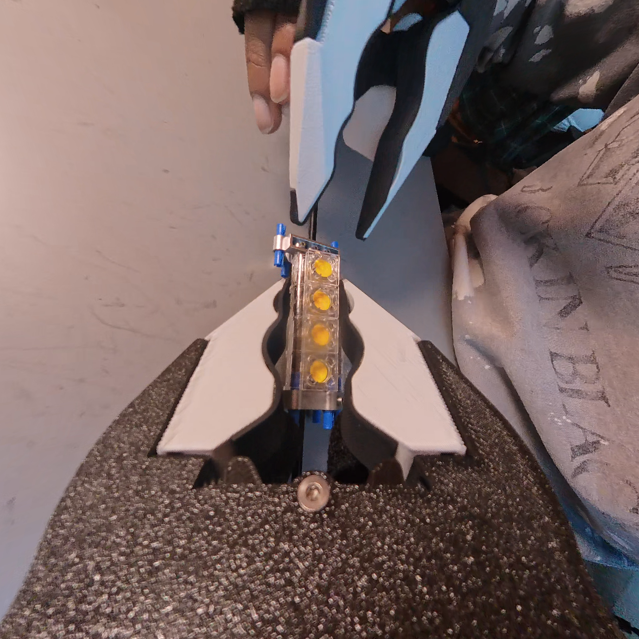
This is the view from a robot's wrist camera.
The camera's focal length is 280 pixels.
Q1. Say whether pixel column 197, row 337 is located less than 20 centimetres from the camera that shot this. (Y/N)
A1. Y

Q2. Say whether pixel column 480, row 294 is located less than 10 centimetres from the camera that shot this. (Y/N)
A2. N

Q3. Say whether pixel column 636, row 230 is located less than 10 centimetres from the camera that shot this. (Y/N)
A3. N

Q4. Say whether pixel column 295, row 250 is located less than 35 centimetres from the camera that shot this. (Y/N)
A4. Y

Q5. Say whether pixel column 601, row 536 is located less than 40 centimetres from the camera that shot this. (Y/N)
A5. Y

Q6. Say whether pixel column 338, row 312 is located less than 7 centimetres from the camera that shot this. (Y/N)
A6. N

